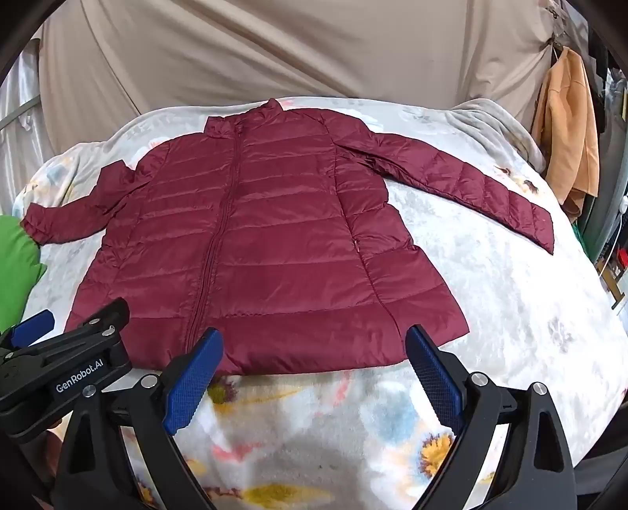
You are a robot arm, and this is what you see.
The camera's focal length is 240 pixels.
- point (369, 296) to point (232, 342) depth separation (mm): 36
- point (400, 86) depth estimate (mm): 597
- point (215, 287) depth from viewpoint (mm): 249
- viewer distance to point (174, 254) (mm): 271
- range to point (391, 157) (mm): 390
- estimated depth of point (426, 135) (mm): 503
